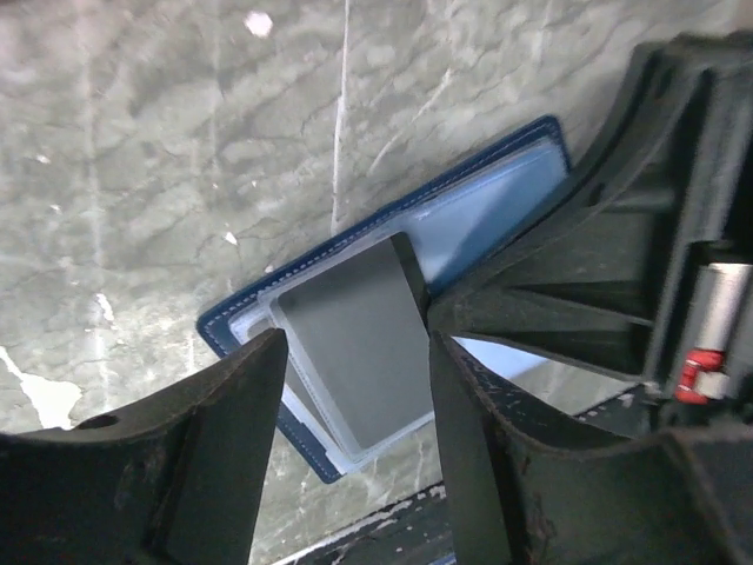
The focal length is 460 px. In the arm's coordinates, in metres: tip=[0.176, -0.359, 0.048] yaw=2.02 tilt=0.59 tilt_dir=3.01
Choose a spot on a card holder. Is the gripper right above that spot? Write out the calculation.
Card holder: at (354, 397)
Spot straight below the gripper: (379, 343)
Gap right in the picture ≈ 0.000 m
Gap up in the picture ≈ -0.043 m
Picture right, in the arm's axes = (cos(yaw), sin(yaw)) = (cos(2.02), sin(2.02)) = (-0.434, 0.901)
Picture up, in the arm's axes = (-sin(yaw), cos(yaw)) = (-0.901, -0.434)
Move = gap right × picture right + gap up × picture up = 0.000 × (-0.434, 0.901) + (-0.043) × (-0.901, -0.434) = (0.039, 0.019) m
Target = tip + move = (0.176, -0.359) + (0.039, 0.019) = (0.215, -0.340) m
Distance to move = √(0.039² + 0.019²) = 0.043 m
Lined up (within 0.02 m)? 0.043 ≥ 0.02, so no
